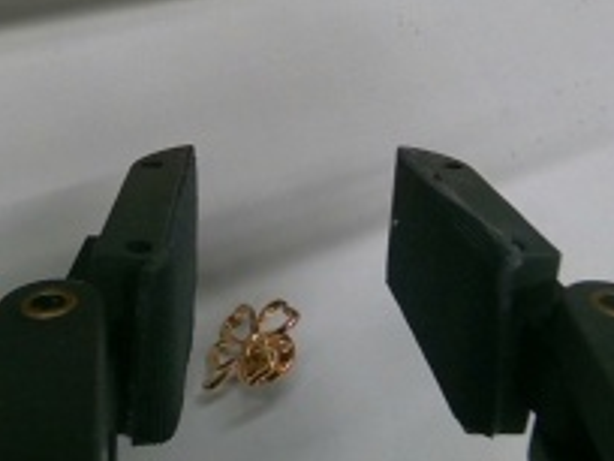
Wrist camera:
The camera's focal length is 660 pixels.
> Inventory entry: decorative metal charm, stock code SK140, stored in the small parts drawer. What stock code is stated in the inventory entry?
The stock code stated in the inventory entry is SK140.
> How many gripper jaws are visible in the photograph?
Two gripper jaws are visible in the photograph.
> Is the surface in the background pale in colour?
Yes, the surface in the background is pale in colour.
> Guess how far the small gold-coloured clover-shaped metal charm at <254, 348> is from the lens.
0.123 m
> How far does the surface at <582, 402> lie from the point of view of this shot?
0.068 m
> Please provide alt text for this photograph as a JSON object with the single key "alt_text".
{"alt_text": "A small gold-coloured ornament with open loops lies on a pale surface between two dark gripper jaws."}
